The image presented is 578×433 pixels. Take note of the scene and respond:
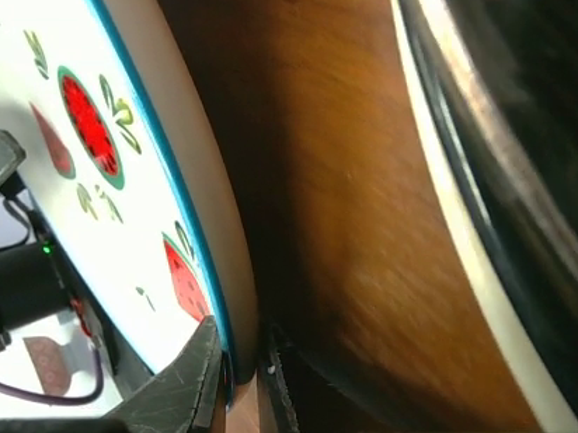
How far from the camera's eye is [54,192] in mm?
233

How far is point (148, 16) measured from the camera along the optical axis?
9.5cm

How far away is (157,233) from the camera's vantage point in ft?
0.530

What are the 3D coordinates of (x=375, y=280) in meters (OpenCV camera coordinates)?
(0.016, 0.012, 0.101)

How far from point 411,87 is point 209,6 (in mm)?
63

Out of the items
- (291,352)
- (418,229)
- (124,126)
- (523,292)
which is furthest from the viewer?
(124,126)

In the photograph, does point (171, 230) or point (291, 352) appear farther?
point (171, 230)

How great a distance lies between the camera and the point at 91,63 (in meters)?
0.136

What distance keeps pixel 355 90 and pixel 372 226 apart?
23 millimetres

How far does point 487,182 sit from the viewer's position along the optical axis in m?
0.066

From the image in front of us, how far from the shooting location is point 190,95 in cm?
9.9

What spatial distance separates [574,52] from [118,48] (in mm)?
66

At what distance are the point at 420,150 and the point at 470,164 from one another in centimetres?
1.5

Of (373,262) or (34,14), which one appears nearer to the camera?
(373,262)

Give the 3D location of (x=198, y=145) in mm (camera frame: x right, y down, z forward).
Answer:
(-16, -13, 100)

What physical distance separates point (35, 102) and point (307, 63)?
13.7 centimetres

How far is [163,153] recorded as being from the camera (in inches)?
3.77

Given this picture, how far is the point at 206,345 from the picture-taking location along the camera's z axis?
0.114 m

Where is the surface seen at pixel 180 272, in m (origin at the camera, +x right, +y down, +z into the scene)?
(-0.032, 0.017, 0.161)

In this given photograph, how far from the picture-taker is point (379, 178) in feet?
0.299

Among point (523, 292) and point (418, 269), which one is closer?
point (523, 292)

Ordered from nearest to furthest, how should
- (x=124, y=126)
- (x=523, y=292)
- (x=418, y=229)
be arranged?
(x=523, y=292)
(x=418, y=229)
(x=124, y=126)
